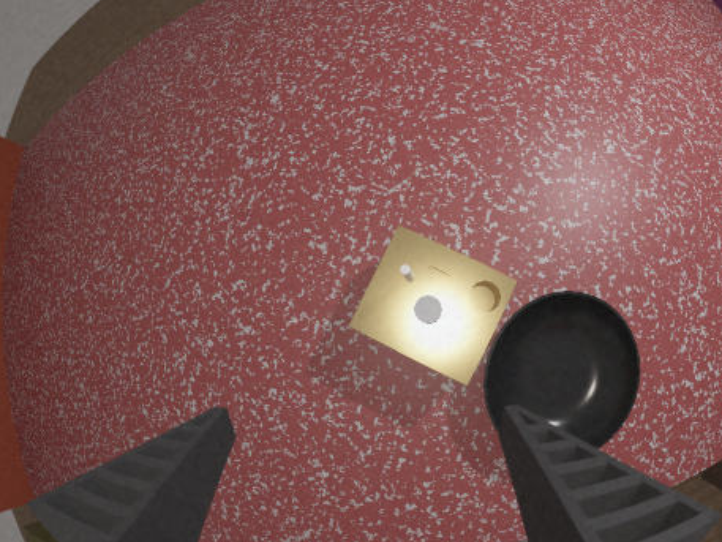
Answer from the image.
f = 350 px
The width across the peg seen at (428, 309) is 0.8 inches.
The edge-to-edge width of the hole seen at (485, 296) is 1.0 inches.
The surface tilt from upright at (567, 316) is 50 degrees.
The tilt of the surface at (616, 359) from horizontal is 47 degrees.
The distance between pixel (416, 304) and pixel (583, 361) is 7.9 inches.
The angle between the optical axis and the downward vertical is 16 degrees.
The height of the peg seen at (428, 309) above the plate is 1.1 inches.
